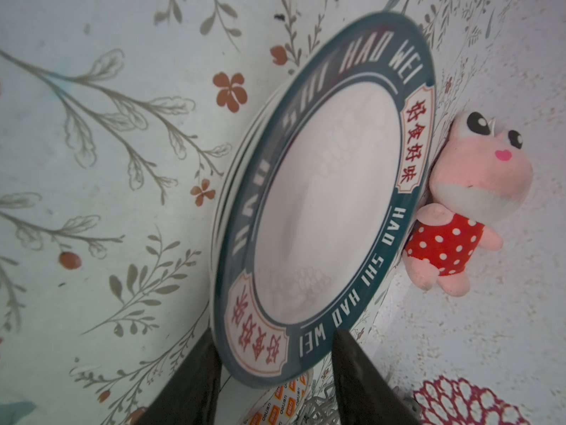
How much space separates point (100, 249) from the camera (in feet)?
0.311

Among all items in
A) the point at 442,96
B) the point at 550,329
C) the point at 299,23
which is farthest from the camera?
the point at 550,329

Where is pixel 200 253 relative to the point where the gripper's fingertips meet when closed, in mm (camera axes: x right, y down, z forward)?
(-41, -28, 31)

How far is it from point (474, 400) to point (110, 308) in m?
0.454

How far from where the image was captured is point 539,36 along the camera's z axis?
0.993 feet

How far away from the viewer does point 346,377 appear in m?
0.081

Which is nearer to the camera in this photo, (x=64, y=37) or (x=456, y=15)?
(x=64, y=37)

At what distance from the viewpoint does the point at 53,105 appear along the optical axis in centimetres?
7.2

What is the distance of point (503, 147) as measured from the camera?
0.260 metres

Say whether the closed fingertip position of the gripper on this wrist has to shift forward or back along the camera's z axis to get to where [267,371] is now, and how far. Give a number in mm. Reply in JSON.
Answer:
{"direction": "forward", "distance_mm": 27}

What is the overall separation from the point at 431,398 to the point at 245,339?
409mm

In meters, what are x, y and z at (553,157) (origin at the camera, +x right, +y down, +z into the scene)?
(0.327, -0.063, 0.293)

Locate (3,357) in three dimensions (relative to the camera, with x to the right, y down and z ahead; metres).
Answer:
(-0.104, 0.050, 0.087)

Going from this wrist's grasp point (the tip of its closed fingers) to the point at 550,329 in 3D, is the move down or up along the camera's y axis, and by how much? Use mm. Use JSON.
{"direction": "down", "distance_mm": 81}

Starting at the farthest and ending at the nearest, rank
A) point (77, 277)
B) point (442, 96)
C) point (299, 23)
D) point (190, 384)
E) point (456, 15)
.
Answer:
1. point (442, 96)
2. point (456, 15)
3. point (299, 23)
4. point (77, 277)
5. point (190, 384)

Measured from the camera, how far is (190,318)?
0.138 m

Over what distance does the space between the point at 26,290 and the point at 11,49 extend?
0.074 metres

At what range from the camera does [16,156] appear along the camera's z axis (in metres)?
0.071

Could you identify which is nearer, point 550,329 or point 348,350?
point 348,350

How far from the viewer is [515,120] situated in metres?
0.316

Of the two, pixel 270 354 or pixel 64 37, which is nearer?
pixel 64 37

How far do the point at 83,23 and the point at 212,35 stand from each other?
42 millimetres

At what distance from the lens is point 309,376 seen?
0.217m

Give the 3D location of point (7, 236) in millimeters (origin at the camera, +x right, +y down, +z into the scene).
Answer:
(-90, 7, 76)

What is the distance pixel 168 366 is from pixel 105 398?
0.030m

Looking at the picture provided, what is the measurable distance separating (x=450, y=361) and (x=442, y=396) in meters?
0.052

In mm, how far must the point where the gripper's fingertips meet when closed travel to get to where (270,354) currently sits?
40
